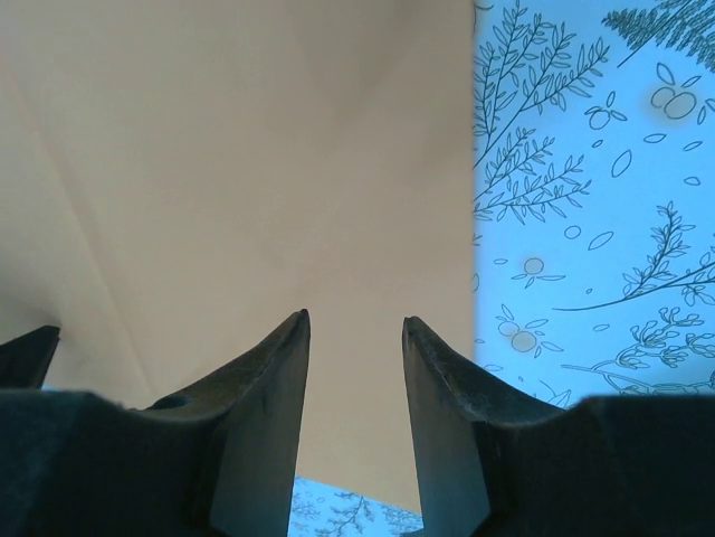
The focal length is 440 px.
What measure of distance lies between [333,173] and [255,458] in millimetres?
160

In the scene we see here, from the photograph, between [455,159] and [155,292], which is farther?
[155,292]

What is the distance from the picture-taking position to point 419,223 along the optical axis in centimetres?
20.8

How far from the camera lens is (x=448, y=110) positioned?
0.179 m

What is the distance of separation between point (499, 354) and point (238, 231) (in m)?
0.160

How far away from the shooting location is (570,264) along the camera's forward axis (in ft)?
0.621

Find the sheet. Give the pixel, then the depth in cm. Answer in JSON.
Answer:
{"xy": [223, 168], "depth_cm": 23.8}

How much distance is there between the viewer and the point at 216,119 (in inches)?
8.85

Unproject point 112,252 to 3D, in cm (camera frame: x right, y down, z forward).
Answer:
(-17.8, -1.0, 31.4)

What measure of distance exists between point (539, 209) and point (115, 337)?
0.347 meters

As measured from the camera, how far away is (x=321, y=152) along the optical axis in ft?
0.691

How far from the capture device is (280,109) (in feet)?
0.682

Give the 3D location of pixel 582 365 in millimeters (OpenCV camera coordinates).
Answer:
(107, 47, 210)

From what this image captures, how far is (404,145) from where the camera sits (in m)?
0.193

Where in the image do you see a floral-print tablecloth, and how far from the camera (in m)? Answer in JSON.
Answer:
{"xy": [592, 224], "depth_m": 0.178}

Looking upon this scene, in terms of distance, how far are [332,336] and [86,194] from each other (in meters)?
0.193

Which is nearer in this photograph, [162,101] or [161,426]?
[161,426]

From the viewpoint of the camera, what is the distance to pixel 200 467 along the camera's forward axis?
0.176ft

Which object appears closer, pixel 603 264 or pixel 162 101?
pixel 603 264
